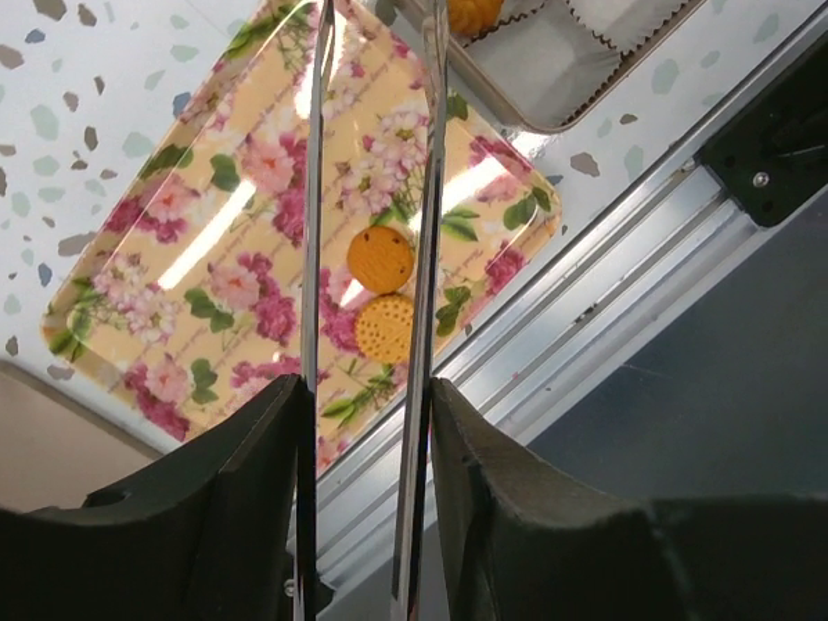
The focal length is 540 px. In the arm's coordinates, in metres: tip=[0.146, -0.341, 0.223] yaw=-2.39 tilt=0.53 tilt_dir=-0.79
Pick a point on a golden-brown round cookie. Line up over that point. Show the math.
Golden-brown round cookie: at (380, 252)
Spot straight below the gripper: (381, 238)
Error right in the image ≈ -0.002 m
Error up in the image ≈ -0.009 m
Image right, in the arm's axes = (cos(yaw), sin(yaw)) = (cos(-2.39), sin(-2.39)) = (-0.731, -0.683)
Image up, in the arm's axes = (-sin(yaw), cos(yaw)) = (0.683, -0.731)
Move = error right · image right + error up · image up = -0.002 · (-0.731, -0.683) + (-0.009) · (0.683, -0.731) = (-0.005, 0.008) m
Target = tip + move = (0.146, -0.341) + (-0.005, 0.008) = (0.141, -0.333) m
Distance to move = √((-0.005)² + 0.008²) = 0.009 m
Lined up to begin with (within 0.02 m)? 0.009 < 0.02, so yes
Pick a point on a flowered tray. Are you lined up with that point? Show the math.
Flowered tray: at (173, 312)
Spot straight below the gripper: (381, 238)
Error right in the image ≈ -0.140 m
Error up in the image ≈ -0.054 m
Image right, in the arm's axes = (cos(yaw), sin(yaw)) = (cos(-2.39), sin(-2.39)) = (-0.731, -0.683)
Image up, in the arm's axes = (-sin(yaw), cos(yaw)) = (0.683, -0.731)
Move = error right · image right + error up · image up = -0.140 · (-0.731, -0.683) + (-0.054) · (0.683, -0.731) = (0.065, 0.135) m
Target = tip + move = (0.146, -0.341) + (0.065, 0.135) = (0.211, -0.206) m
Distance to move = √(0.065² + 0.135²) = 0.150 m
Lined up (within 0.02 m)? 0.150 ≥ 0.02, so no
